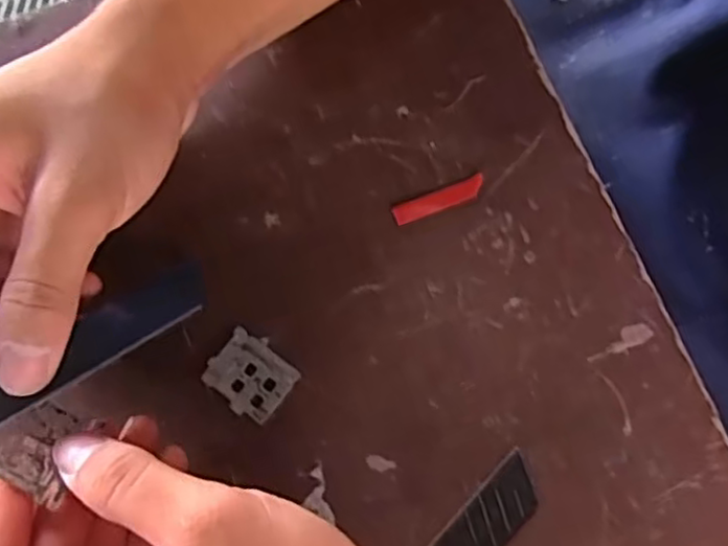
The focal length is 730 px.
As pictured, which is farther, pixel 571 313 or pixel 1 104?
pixel 571 313

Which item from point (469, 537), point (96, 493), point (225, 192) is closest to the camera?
point (96, 493)

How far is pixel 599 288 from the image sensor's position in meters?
0.274

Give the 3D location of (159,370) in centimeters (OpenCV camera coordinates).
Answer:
(-7.5, 3.6, 26.6)

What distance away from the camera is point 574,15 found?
423mm

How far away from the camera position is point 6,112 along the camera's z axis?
20.9cm

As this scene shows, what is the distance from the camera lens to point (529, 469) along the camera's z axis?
25.9cm

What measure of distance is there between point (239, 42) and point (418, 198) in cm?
8.8

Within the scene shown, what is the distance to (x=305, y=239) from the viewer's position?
0.279 m

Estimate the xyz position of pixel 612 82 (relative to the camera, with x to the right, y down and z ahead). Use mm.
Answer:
(140, -108, 414)

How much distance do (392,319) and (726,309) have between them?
0.769 feet

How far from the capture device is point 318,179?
285 mm

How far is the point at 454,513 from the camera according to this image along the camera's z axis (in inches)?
10.04

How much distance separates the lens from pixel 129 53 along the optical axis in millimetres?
225

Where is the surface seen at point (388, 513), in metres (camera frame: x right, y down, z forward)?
(0.009, 0.084, 0.256)

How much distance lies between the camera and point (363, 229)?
28.0cm

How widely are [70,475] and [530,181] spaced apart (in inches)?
7.57

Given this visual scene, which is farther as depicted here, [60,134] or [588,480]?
[588,480]

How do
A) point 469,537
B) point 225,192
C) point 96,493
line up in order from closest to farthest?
point 96,493 < point 469,537 < point 225,192

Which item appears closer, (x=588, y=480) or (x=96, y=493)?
(x=96, y=493)

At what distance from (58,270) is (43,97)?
5.1 centimetres

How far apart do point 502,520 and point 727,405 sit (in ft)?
0.643

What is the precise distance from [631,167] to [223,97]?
0.247m
